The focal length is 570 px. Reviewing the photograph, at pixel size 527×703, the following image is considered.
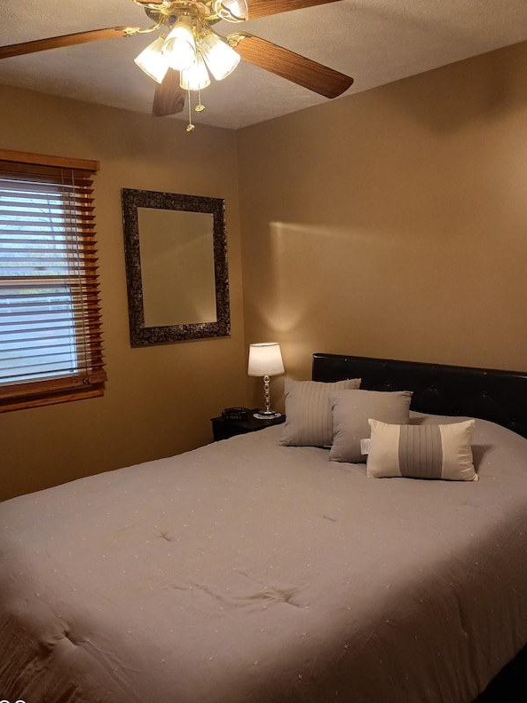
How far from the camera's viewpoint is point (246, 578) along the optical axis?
169 cm

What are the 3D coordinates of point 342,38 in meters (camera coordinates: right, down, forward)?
(0.35, -1.41, 2.58)

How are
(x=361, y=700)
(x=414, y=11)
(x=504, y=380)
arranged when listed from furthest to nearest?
(x=504, y=380) > (x=414, y=11) > (x=361, y=700)

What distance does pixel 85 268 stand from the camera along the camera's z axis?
3.43 m

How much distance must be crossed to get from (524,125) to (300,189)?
58.1 inches

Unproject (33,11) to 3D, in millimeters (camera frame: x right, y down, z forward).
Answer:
(-894, -1322, 2227)

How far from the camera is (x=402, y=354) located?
3.37 meters

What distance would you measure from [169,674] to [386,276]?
101 inches

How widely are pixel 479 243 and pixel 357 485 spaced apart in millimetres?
1450

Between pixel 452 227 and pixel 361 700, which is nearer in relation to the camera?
pixel 361 700

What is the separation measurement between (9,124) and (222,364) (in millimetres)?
2038

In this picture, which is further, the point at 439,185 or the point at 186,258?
the point at 186,258

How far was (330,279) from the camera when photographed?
3706mm

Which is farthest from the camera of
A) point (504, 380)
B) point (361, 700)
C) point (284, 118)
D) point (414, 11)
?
point (284, 118)

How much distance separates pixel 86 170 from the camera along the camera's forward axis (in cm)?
340

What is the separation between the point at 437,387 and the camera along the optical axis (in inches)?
120

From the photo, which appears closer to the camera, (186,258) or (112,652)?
(112,652)

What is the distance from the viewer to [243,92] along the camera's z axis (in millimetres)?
3293

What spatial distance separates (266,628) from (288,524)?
0.60 meters

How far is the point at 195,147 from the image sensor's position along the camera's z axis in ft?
12.9

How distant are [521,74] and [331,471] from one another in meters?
2.08

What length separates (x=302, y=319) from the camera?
12.9ft

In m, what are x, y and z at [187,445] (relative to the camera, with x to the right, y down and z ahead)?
(-0.53, 0.66, 4.03)
